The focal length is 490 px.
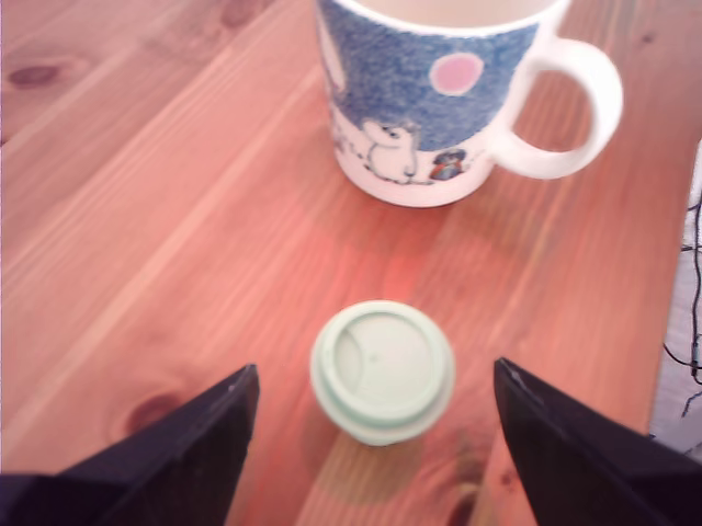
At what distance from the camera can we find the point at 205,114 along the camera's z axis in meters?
0.23

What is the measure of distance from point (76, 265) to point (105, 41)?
0.445ft

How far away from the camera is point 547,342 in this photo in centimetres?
17.2

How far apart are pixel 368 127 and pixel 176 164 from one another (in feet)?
0.29

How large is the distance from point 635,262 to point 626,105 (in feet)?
0.30

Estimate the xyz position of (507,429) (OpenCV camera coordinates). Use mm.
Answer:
(36, 38, 116)

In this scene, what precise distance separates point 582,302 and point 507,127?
0.07m

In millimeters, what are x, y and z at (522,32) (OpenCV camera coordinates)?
(45, -64, 134)

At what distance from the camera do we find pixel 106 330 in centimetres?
17.1

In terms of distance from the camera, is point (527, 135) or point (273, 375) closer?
point (273, 375)

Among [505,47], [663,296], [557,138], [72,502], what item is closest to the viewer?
[72,502]

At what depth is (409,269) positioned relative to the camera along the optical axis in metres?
0.19

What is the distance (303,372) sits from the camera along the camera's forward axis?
16.5cm

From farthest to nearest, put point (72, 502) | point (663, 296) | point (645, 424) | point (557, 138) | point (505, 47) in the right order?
point (557, 138), point (663, 296), point (645, 424), point (505, 47), point (72, 502)

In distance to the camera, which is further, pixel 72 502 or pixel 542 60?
pixel 542 60

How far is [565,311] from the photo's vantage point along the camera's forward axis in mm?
178

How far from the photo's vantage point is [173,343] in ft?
0.55

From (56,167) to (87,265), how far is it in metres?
0.06

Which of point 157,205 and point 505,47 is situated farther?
point 157,205

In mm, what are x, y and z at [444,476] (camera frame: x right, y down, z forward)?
(27, 63, 149)

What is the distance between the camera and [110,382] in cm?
16.2

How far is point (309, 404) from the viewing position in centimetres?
15.9

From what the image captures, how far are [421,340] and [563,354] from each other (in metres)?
0.07
